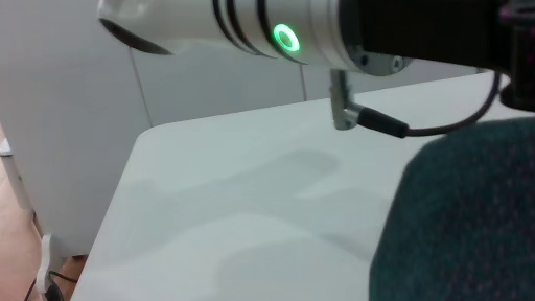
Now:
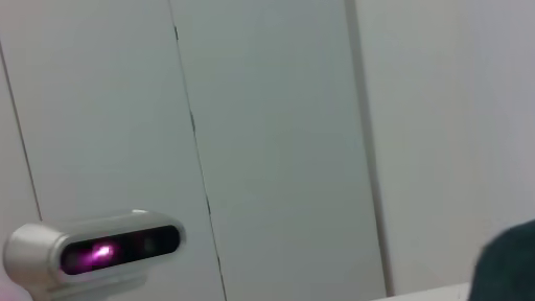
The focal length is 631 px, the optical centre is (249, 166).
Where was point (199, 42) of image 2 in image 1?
out of view
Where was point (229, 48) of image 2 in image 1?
out of view
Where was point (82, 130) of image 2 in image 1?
out of view
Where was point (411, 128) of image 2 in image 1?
out of view
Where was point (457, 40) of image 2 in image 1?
out of view
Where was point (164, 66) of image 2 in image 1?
out of view
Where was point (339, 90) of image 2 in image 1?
out of view
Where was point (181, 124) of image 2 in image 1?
out of view
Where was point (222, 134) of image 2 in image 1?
out of view
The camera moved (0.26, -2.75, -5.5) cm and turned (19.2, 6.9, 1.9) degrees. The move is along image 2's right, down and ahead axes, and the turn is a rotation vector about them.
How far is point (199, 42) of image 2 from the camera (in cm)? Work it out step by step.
Same point in image 1: out of view, so can't triangulate
Depth by eye ≈ 127.6 cm
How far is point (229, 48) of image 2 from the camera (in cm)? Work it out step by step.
Same point in image 1: out of view, so can't triangulate
Depth by eye ≈ 128.2 cm
